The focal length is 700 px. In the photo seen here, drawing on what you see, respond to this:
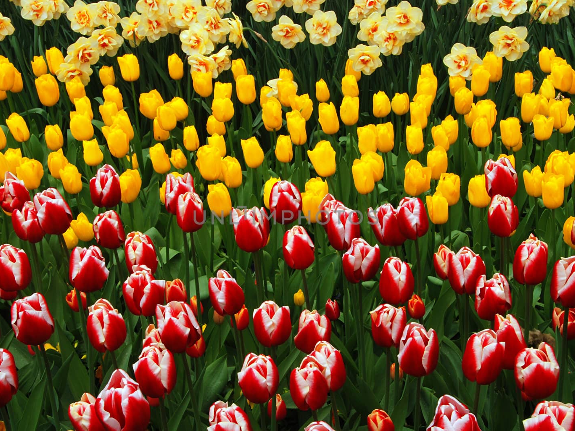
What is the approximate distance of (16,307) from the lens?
1556 millimetres

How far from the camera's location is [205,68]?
3535mm

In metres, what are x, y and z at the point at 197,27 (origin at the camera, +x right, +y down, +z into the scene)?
(-0.48, -1.00, 3.72)

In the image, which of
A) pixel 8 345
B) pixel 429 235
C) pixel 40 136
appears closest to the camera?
pixel 8 345

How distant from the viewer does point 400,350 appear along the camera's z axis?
1.45 metres

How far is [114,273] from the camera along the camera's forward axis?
2476mm

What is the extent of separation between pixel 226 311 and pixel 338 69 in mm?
2782

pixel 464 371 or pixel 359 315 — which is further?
pixel 359 315

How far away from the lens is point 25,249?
8.84 feet

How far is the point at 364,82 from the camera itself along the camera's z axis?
13.8ft

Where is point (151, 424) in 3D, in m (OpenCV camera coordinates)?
(-0.40, 0.61, 2.02)

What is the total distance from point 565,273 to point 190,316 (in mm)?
824

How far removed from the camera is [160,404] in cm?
151

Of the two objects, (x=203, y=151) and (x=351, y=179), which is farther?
(x=351, y=179)

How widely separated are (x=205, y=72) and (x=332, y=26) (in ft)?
2.54

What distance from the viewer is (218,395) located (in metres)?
2.07

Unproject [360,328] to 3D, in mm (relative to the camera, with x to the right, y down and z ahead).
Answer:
(197, 306, 1885)

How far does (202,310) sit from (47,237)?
0.92m

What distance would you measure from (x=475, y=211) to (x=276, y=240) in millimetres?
797

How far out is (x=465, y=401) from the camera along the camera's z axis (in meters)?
1.87

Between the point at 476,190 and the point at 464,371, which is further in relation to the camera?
the point at 476,190

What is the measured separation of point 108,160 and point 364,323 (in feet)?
6.49

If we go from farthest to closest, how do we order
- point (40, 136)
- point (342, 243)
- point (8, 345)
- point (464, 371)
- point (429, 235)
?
point (40, 136), point (429, 235), point (8, 345), point (342, 243), point (464, 371)
